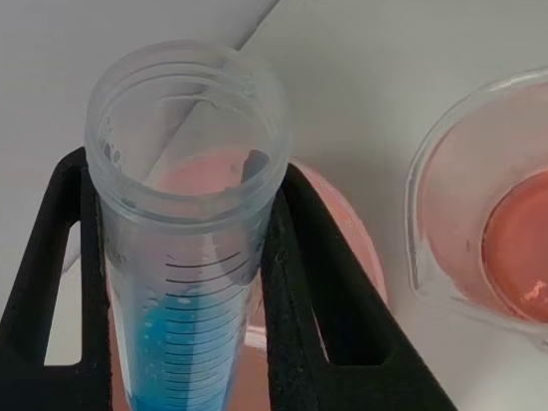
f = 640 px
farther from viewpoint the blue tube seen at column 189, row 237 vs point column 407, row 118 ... Point column 407, row 118.
